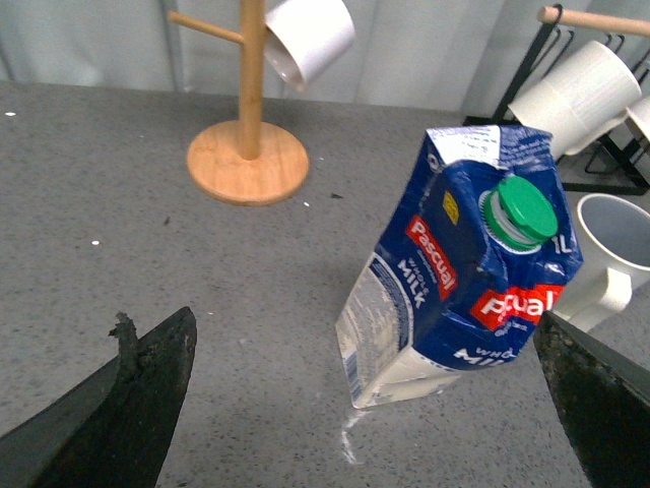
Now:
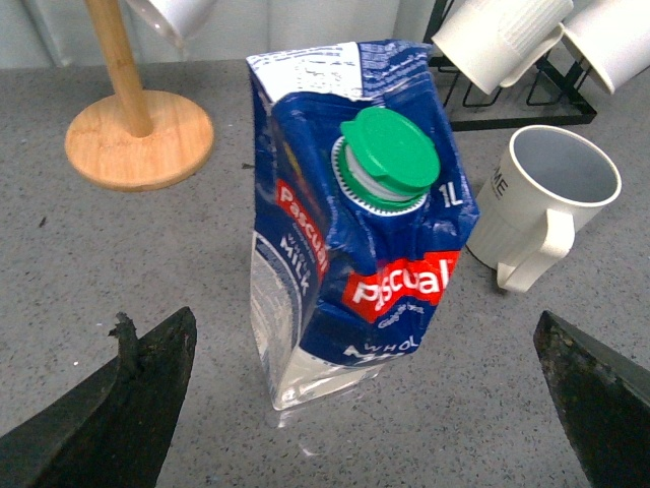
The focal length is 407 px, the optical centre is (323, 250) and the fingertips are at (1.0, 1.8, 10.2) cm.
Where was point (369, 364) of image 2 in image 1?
[470, 368]
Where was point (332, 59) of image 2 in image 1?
[483, 137]
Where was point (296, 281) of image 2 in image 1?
[408, 296]
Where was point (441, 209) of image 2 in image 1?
[552, 254]
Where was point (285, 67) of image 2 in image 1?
[455, 141]
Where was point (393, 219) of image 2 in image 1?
[519, 256]
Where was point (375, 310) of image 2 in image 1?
[497, 321]
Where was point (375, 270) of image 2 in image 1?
[505, 291]
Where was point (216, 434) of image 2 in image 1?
[304, 420]
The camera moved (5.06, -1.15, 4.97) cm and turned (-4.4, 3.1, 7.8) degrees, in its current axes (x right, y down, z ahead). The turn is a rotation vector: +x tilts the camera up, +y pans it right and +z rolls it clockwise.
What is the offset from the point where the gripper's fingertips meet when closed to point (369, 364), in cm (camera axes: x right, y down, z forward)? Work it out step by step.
Same point in image 1: (470, 368)
Lens distortion: small
Without the rotation = (470, 368) rotated by (4.4, -3.1, -7.8) degrees = (455, 314)
Parallax in x = 455 - 369 = 86 px
Pixels from centre = 455 - 323 = 132 px
Depth = (focal length · move right - pixels from centre · move ahead) / parallax = (407 · 5.06 - 132 · 4.97) / 86 = (2059.42 - 656.04) / 86 = 1403.38 / 86 = 16.3 cm
Right of the camera = (x - centre x) · depth / focal length = (369 - 323) · 16.3 / 407 = 1.8 cm
Down from the camera = (y - centre y) · depth / focal length = (364 - 250) · 16.3 / 407 = 4.6 cm
Offset = (right, down, depth) - fingertips = (1.8, 4.6, 16.3) - (1.0, 1.8, 10.2) = (0.8, 2.8, 6.1) cm
Between the fingers? no
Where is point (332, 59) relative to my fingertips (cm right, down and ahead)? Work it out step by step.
Same point in image 1: (483, 137)
Lens distortion: small
Without the rotation = (483, 137) rotated by (4.4, -3.1, -7.8) degrees = (443, 86)
Parallax in x = 443 - 332 = 111 px
Pixels from centre = 443 - 323 = 120 px
Depth = (focal length · move right - pixels from centre · move ahead) / parallax = (407 · 5.06 - 120 · 4.97) / 111 = (2059.42 - 596.4) / 111 = 1463.02 / 111 = 13.2 cm
Right of the camera = (x - centre x) · depth / focal length = (332 - 323) · 13.2 / 407 = 0.3 cm
Down from the camera = (y - centre y) · depth / focal length = (59 - 250) · 13.2 / 407 = -6.2 cm
Offset = (right, down, depth) - fingertips = (0.3, -6.2, 13.2) - (1.0, 1.8, 10.2) = (-0.7, -8.0, 3.0) cm
Between the fingers? no
